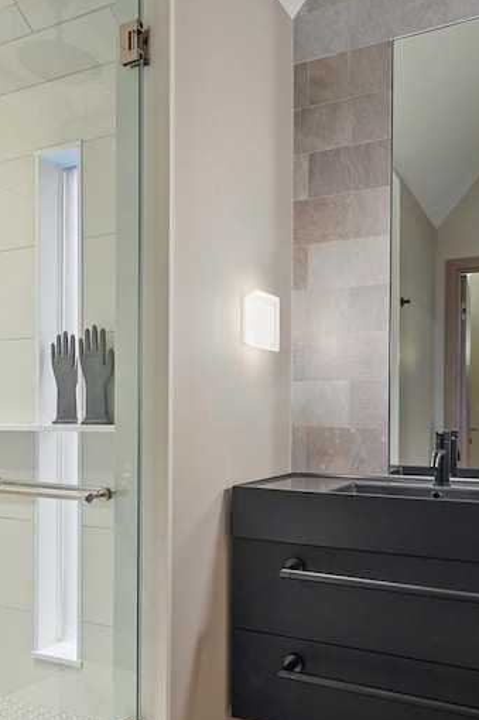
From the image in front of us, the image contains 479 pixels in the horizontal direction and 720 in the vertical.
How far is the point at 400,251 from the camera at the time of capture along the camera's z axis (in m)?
2.22

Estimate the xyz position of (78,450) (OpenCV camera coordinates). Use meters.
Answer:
(-0.42, 0.25, 1.72)

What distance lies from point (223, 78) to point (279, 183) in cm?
44

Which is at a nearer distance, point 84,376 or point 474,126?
point 84,376

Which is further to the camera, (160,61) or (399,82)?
(399,82)

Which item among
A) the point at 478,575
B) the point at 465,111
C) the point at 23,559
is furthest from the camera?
the point at 465,111

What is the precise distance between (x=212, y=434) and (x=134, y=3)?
1.10 meters

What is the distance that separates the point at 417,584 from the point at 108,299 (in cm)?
108

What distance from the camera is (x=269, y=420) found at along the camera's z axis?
7.08 feet

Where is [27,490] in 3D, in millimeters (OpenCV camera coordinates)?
(-596, 373, 1826)

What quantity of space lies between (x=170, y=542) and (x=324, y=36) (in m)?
1.83

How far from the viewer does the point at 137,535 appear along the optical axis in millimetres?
1598

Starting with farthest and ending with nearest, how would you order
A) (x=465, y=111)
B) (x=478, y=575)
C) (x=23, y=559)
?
(x=465, y=111) > (x=23, y=559) > (x=478, y=575)

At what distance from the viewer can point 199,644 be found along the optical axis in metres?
1.69

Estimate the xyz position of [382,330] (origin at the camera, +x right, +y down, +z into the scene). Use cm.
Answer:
(49, -9, 222)

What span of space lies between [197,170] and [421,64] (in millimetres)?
980

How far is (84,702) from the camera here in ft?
5.36

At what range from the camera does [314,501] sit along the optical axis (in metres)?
1.75

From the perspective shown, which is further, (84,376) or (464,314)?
(464,314)

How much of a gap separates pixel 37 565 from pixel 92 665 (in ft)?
1.06

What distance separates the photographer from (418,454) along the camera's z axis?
2131 millimetres

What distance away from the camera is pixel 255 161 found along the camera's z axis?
210cm

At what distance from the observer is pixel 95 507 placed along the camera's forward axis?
1667mm
